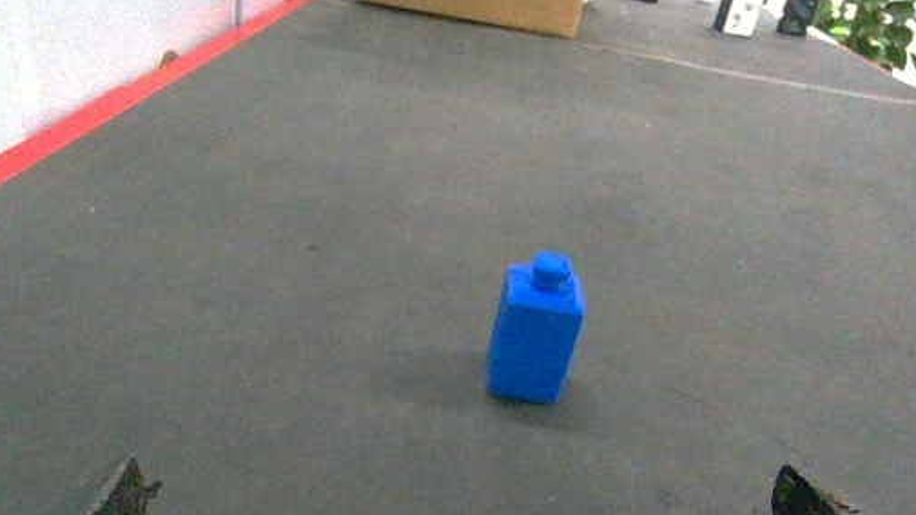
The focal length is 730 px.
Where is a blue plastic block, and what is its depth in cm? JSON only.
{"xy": [543, 305], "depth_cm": 42.5}
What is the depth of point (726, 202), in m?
0.819
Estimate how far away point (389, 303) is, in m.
0.539
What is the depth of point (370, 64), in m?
1.138
